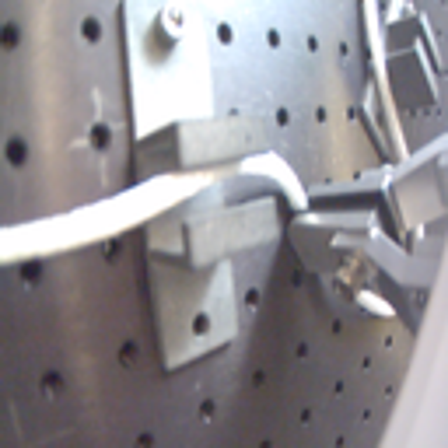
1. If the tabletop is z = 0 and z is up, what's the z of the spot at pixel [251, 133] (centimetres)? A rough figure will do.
It's 3 centimetres up.
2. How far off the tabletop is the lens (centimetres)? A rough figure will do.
The camera is at 10 centimetres.
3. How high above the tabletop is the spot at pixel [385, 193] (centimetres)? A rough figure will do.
Its height is 4 centimetres.
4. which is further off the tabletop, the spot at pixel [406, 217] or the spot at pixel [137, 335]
The spot at pixel [406, 217] is higher.
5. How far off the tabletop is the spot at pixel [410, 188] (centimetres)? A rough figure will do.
It's 5 centimetres up.
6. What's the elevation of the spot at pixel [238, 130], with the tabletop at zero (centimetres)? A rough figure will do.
It's 3 centimetres up.
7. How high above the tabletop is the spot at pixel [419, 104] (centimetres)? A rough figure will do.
Its height is 2 centimetres.
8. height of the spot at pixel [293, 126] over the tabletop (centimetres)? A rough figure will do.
Its height is 0 centimetres.
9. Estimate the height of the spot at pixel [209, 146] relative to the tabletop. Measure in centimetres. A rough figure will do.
Its height is 3 centimetres.
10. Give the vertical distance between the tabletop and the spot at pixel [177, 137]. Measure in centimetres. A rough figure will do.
Its height is 3 centimetres.
